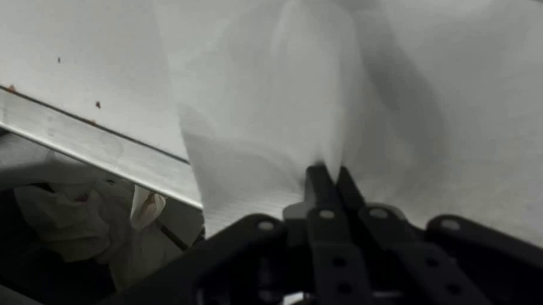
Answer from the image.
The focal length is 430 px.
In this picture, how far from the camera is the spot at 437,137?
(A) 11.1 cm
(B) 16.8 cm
B
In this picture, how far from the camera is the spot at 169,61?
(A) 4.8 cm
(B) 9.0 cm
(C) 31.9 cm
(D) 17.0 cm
D
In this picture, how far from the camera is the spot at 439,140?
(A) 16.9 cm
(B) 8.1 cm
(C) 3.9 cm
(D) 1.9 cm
A
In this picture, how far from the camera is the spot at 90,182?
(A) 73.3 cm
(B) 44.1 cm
B
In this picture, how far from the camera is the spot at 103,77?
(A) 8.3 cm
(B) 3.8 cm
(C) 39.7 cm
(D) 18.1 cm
D
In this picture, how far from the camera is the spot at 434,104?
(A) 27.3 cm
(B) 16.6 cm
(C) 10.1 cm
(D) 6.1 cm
B
